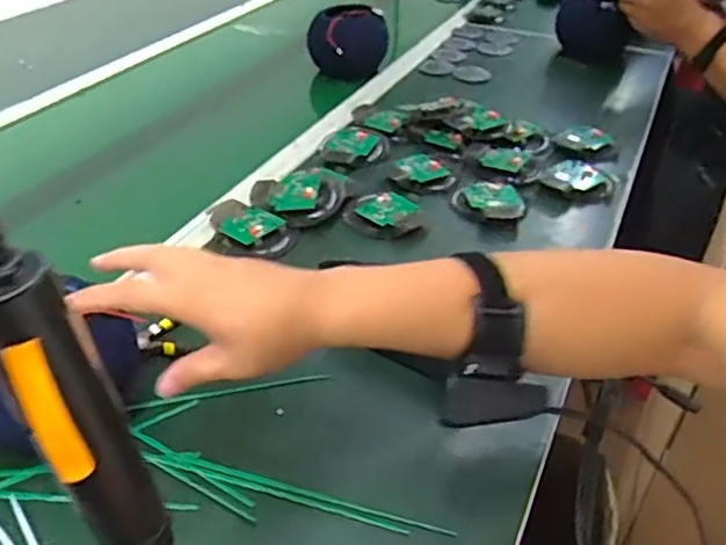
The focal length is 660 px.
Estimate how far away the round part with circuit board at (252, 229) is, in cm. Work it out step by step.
Endpoints: (208, 213), (295, 243)
Physical span ≈ 10.3 cm
Span in pixels = √((295 − 208)² + (243 − 213)²) = 92 px
Depth = focal length × physical span ÷ span in pixels = 660 × 10.3 ÷ 92 = 73.9 cm
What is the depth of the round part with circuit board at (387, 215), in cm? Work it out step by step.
Endpoints: (342, 215), (422, 215)
Physical span ≈ 8.9 cm
Span in pixels = 422 − 342 = 80 px
Depth = focal length × physical span ÷ span in pixels = 660 × 8.9 ÷ 80 = 73.4 cm
